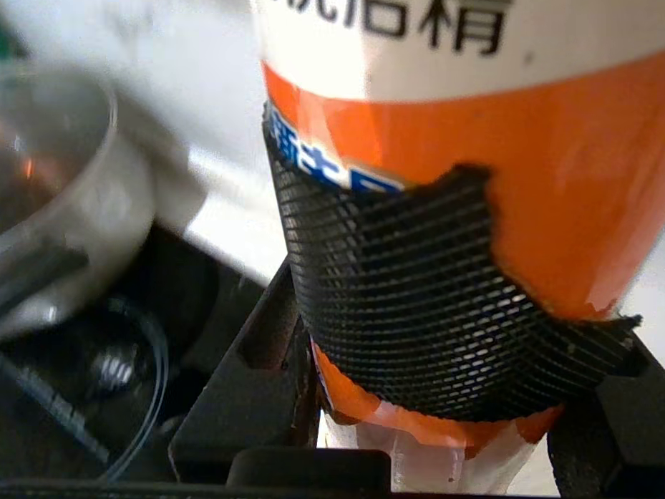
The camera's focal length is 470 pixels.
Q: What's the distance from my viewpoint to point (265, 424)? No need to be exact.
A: About 8 cm.
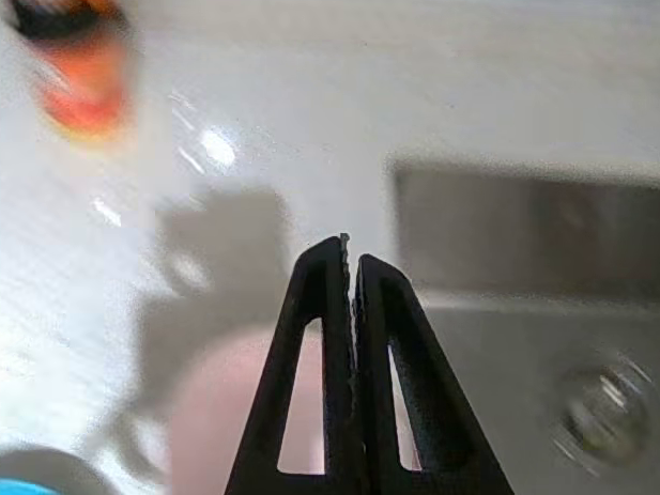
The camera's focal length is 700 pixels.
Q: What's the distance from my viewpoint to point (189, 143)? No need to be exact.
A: About 43 cm.
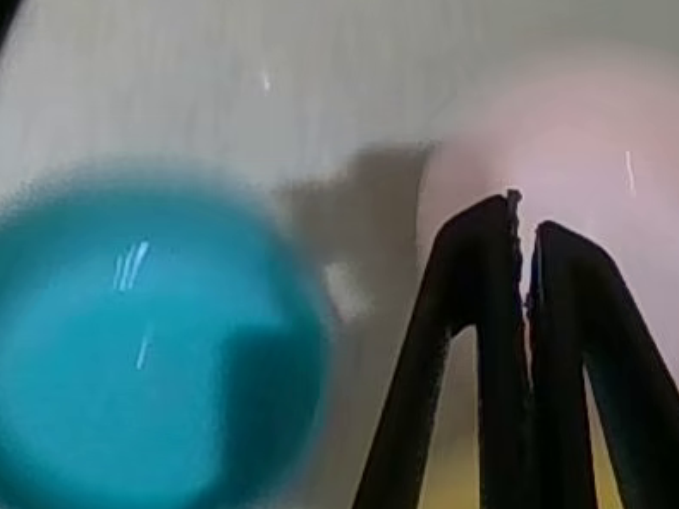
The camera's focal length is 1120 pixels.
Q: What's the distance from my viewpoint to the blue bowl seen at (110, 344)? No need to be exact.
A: About 32 cm.
